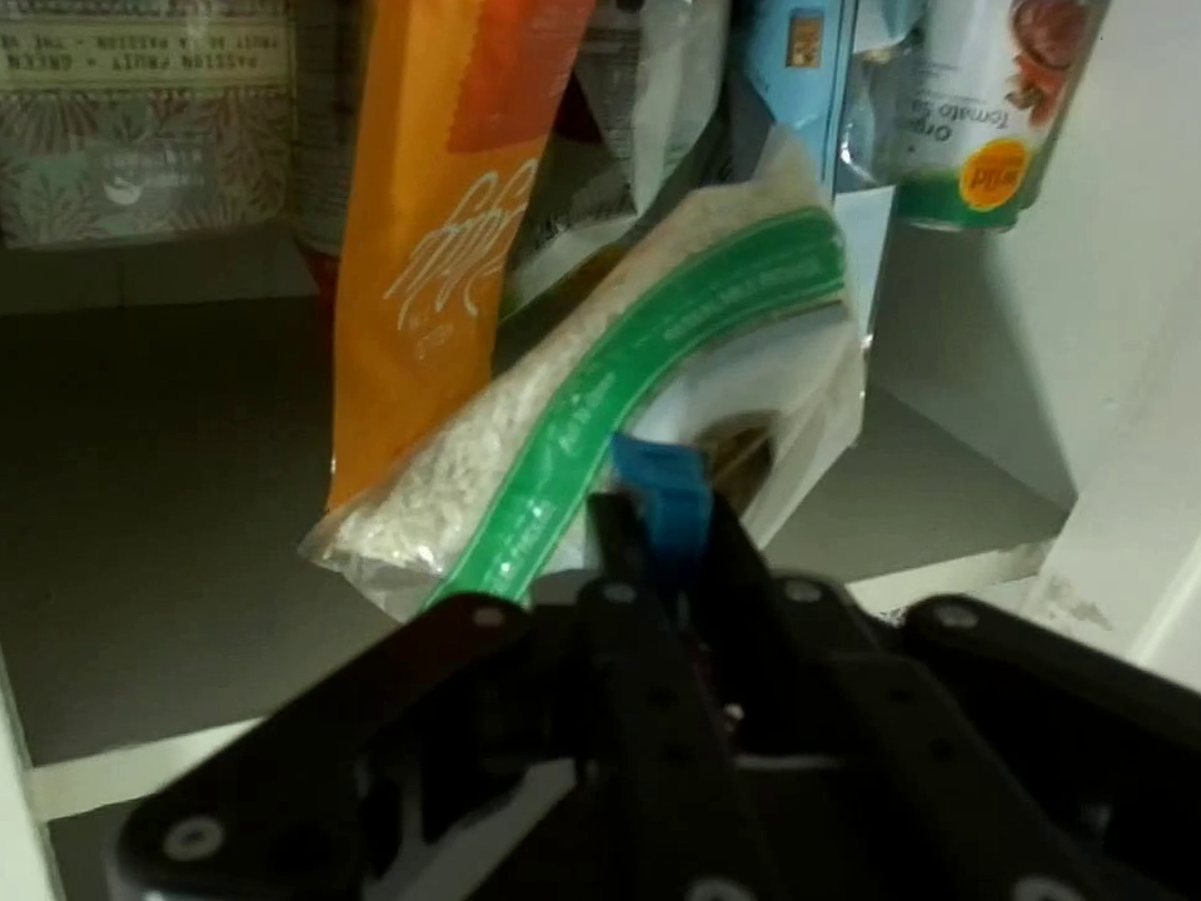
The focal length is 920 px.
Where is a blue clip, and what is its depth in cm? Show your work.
Pixel: (658, 467)
Opposite edges: (641, 510), (708, 484)
Size in pixels = √((708 − 641)² + (510 − 484)²) = 72 px
Physical size ≈ 1.2 cm
Depth = focal length × physical size / size in pixels = 920 × 1.2 / 72 = 15.3 cm
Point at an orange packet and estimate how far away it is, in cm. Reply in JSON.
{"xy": [469, 60], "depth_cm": 22.5}
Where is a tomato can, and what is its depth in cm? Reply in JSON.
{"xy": [997, 54], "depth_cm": 36.0}
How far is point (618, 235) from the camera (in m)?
0.378
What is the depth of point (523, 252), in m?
0.389
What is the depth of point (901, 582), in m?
0.380
